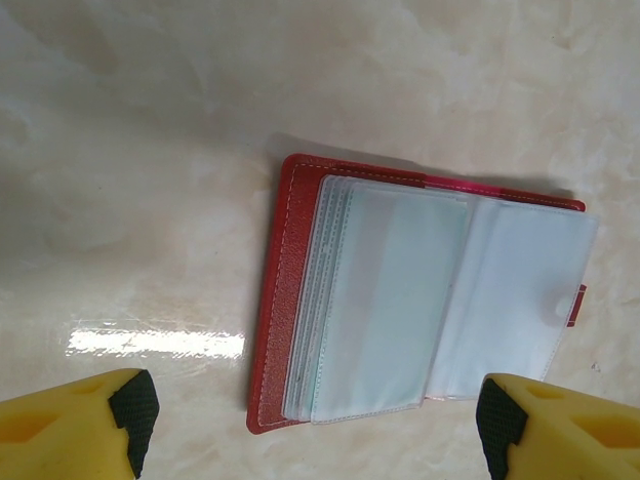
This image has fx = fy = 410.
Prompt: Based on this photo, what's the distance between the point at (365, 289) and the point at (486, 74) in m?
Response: 0.097 m

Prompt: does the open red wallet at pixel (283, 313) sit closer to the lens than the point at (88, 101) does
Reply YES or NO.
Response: NO

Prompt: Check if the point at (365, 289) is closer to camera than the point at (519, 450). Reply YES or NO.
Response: NO

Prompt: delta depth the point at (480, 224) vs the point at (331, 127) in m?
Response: 0.026 m

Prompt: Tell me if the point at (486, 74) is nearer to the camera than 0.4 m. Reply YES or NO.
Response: YES

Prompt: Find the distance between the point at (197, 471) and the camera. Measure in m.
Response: 0.154 m

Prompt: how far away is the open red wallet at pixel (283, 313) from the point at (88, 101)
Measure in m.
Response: 0.088 m

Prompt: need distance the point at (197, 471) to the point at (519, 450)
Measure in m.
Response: 0.125 m

